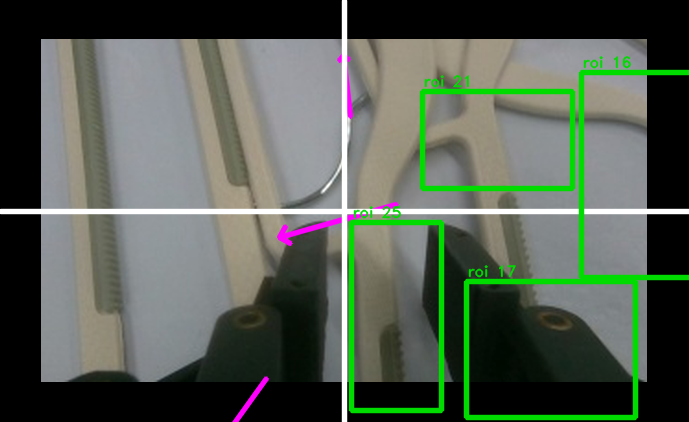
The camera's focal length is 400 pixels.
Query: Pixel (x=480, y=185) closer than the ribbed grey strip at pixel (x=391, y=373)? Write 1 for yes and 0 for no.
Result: 0
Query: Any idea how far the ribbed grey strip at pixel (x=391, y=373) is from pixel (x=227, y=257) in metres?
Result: 0.059 m
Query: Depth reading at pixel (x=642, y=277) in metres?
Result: 0.119 m
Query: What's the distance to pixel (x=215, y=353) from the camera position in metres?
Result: 0.059 m
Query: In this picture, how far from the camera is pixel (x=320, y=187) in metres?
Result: 0.131 m
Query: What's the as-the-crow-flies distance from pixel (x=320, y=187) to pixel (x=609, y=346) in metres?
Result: 0.097 m
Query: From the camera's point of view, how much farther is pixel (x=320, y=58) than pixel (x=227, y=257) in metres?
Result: 0.030 m
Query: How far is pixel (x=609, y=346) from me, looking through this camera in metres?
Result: 0.111 m
